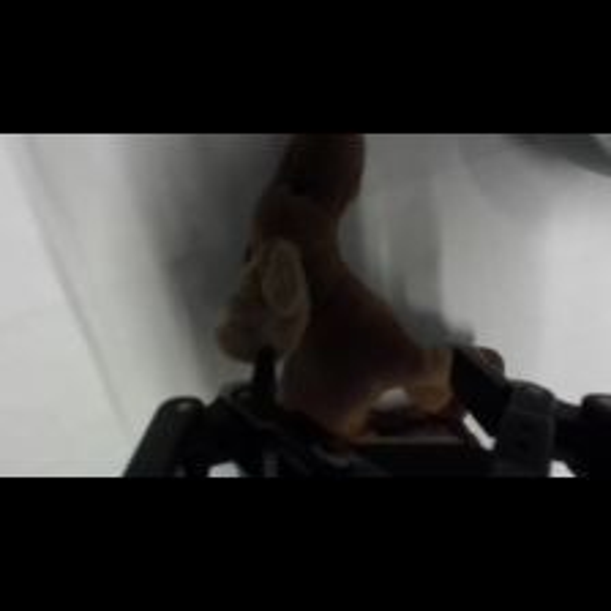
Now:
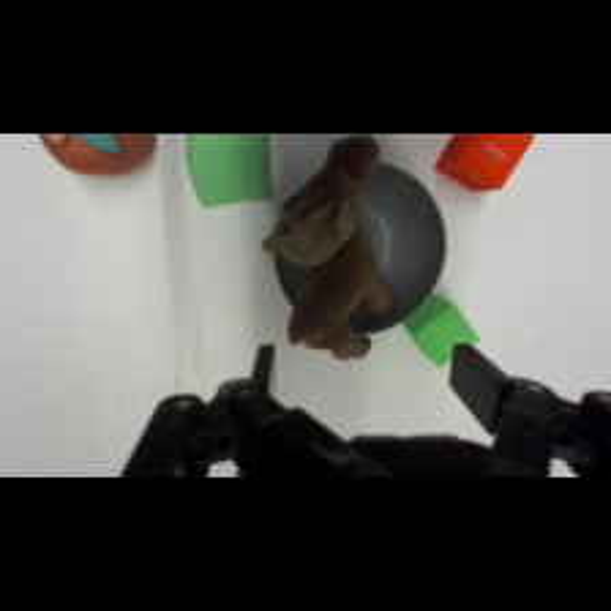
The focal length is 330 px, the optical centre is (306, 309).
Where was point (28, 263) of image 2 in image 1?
out of view
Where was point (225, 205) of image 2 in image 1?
out of view
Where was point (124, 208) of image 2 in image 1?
out of view
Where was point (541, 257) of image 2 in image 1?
out of view
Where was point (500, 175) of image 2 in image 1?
out of view
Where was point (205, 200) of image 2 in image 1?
out of view
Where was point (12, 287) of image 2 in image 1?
out of view
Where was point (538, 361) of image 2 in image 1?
out of view
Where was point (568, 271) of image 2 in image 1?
out of view
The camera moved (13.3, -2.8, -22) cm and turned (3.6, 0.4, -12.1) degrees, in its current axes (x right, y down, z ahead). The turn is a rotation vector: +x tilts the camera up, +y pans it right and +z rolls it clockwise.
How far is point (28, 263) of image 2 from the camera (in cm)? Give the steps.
Same point in image 1: out of view, so can't triangulate
Depth by eye ≈ 38.3 cm
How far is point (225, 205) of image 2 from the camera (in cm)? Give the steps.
Same point in image 1: out of view, so can't triangulate
Depth by eye ≈ 37.8 cm
